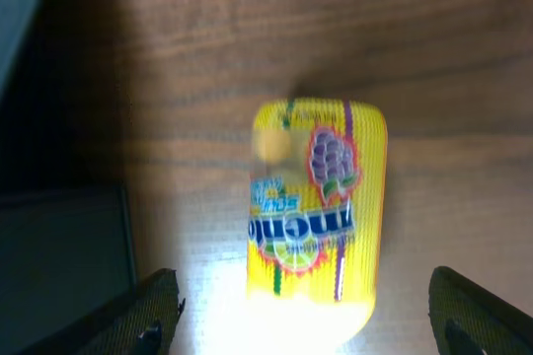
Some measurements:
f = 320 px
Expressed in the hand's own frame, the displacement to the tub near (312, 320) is 1 cm right, 3 cm down and 1 cm forward.
